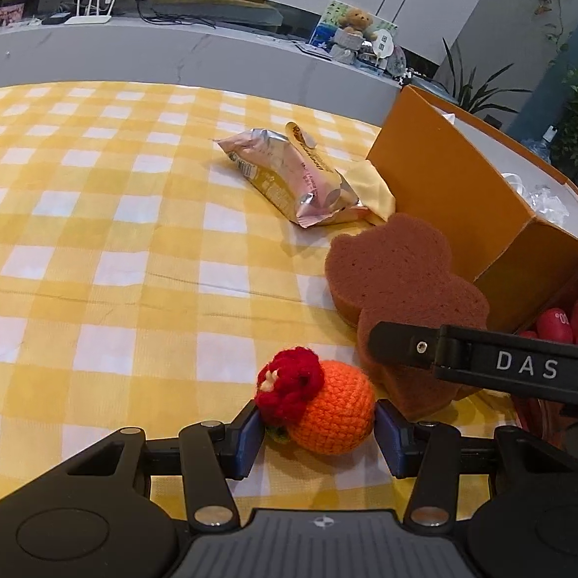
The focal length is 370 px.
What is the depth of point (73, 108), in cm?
25.7
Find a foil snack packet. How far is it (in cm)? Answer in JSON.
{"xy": [287, 168], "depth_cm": 24.7}
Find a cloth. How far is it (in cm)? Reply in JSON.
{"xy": [112, 279], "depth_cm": 17.3}
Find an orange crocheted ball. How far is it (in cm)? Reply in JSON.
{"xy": [336, 422], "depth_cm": 12.4}
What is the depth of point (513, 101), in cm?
175.6
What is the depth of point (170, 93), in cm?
33.5
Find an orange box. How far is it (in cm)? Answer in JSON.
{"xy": [443, 170], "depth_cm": 24.1}
